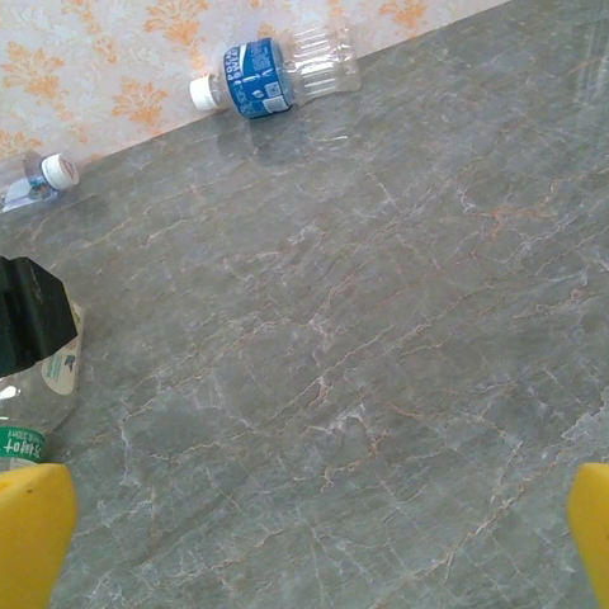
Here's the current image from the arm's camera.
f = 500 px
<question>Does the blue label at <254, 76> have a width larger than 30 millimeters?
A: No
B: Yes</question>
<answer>B</answer>
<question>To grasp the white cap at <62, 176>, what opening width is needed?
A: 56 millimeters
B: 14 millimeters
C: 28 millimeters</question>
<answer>C</answer>
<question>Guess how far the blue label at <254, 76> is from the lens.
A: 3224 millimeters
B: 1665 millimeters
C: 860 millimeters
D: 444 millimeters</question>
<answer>D</answer>
